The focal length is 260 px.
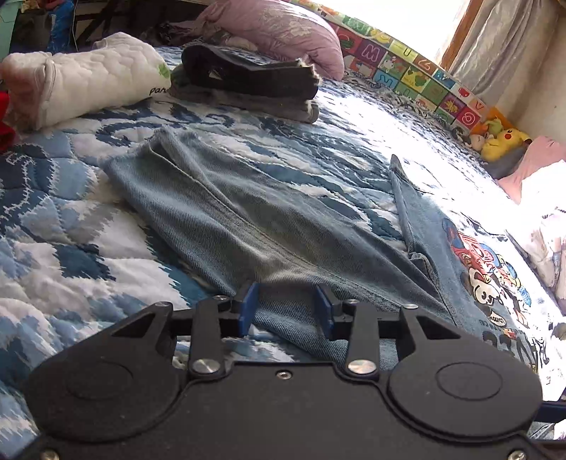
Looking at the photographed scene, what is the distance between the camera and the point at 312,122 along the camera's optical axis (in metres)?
0.433

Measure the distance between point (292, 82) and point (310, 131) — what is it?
0.083 m

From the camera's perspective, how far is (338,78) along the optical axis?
3.534ft

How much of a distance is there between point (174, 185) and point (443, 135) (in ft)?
5.566

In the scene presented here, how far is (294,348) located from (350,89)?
1192 millimetres

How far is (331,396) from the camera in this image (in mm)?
50

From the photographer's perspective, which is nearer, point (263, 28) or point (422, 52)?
point (263, 28)

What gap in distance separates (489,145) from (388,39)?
1.010 meters

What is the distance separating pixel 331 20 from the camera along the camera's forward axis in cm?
124.1

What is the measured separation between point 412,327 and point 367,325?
0.015 metres

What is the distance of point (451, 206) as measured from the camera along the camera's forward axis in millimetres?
365

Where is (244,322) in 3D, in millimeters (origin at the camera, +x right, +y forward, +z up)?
(-16, 100, -38)

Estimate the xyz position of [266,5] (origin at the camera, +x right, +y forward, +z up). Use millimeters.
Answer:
(-77, 843, 965)

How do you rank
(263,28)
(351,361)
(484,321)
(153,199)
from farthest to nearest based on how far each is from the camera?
1. (263,28)
2. (484,321)
3. (153,199)
4. (351,361)

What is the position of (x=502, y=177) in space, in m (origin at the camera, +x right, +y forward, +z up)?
(1.320, 1.173, 0.304)

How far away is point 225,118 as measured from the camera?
12.10 inches

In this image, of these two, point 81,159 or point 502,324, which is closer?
point 81,159

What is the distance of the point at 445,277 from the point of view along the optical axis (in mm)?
225

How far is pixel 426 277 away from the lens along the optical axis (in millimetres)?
202

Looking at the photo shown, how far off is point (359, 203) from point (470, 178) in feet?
2.637

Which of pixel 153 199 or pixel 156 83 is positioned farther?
pixel 156 83

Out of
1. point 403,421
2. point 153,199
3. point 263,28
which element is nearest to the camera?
point 403,421

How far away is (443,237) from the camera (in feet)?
0.934
